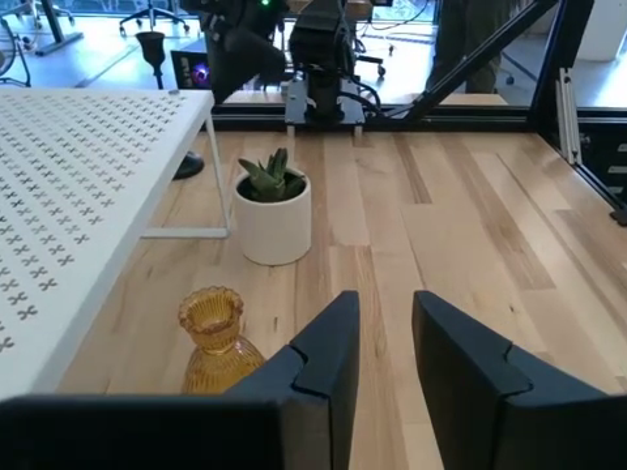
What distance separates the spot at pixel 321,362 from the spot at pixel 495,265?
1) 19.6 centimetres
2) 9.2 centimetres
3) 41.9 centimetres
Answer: 3) 41.9 centimetres
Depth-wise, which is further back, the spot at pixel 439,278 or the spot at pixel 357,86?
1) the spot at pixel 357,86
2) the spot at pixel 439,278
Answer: 1) the spot at pixel 357,86
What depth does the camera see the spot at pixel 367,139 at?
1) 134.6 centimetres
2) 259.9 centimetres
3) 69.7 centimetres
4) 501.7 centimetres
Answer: 3) 69.7 centimetres
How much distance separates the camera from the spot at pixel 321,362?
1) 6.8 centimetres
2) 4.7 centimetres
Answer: 1) 6.8 centimetres
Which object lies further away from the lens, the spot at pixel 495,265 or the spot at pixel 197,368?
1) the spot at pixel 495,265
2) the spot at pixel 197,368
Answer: 1) the spot at pixel 495,265
